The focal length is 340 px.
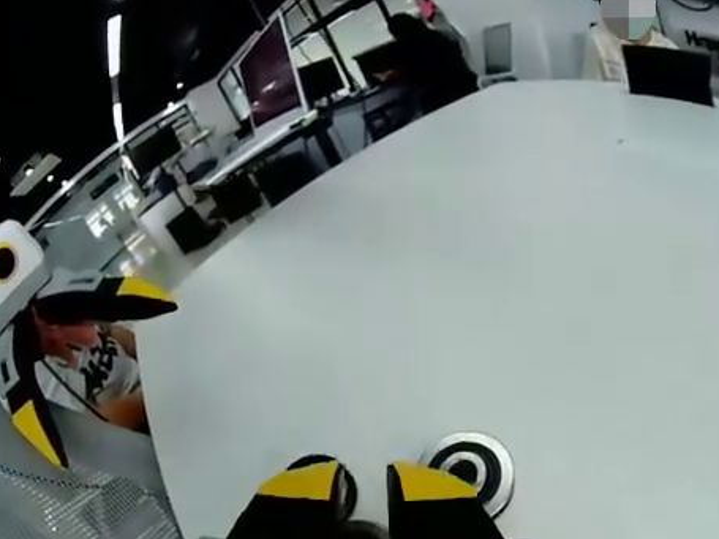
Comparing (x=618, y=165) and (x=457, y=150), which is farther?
(x=457, y=150)

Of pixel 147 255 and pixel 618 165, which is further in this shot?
pixel 147 255

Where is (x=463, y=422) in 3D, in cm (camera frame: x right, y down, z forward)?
(5.2, 7.5, 14.7)

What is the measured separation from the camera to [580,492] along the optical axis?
3.67 inches

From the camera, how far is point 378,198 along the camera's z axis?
0.420m

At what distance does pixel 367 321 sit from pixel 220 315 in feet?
0.608

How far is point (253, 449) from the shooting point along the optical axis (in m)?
0.179

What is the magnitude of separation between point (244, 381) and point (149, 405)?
126 millimetres

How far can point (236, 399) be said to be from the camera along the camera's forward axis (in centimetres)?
22.3

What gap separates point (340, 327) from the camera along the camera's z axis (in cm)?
24.3

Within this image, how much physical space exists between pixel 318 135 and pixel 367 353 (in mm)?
677

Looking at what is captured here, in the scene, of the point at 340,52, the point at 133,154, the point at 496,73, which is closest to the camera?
the point at 496,73

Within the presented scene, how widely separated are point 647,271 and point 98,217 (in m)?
5.522

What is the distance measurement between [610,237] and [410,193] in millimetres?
242

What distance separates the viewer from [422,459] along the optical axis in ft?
0.404

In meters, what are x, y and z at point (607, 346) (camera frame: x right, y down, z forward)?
(0.134, 0.039, 0.141)

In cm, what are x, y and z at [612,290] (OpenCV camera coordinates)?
(16.0, 1.0, 16.7)

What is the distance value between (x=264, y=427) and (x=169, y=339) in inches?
8.95

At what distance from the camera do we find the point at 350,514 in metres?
0.127

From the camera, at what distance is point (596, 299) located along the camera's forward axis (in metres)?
0.168

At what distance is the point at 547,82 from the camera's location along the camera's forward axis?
0.759 meters

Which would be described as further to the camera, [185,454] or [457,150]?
[457,150]

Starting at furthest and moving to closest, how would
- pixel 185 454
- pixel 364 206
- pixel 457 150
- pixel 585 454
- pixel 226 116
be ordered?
pixel 226 116, pixel 457 150, pixel 364 206, pixel 185 454, pixel 585 454
